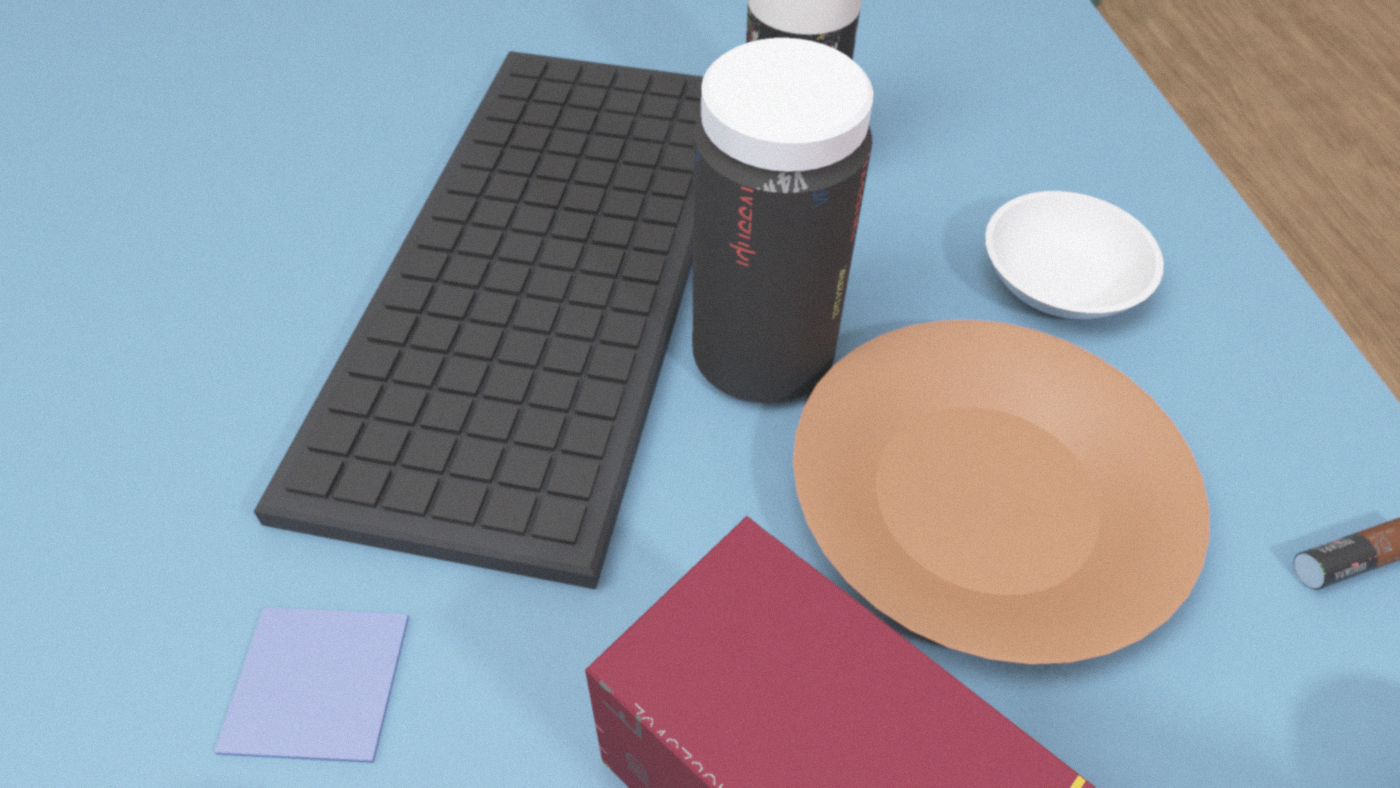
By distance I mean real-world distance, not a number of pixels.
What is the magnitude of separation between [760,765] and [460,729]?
0.13 meters

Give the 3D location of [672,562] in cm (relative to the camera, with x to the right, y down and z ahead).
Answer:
(-1.0, 6.3, 38.1)

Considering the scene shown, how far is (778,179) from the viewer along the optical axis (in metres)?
0.33

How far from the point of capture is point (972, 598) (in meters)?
0.37

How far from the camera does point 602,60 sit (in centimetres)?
57.8

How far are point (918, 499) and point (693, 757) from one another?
0.546 feet

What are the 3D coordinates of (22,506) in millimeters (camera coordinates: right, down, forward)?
(-259, 43, 392)

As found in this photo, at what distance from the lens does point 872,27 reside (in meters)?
0.60

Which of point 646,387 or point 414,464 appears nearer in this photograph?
point 414,464

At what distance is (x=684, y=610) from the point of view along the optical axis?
287mm

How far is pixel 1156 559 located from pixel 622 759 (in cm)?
20.2

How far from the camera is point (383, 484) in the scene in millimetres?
381

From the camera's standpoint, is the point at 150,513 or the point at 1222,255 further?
the point at 1222,255

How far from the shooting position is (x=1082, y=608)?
0.36m

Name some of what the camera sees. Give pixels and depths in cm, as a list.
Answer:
- bowl (1073,254): 47.9 cm
- keyboard (512,333): 42.7 cm

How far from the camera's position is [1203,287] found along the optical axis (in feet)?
1.55

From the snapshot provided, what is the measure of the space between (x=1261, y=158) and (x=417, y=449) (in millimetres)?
1976

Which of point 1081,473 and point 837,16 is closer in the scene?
point 1081,473
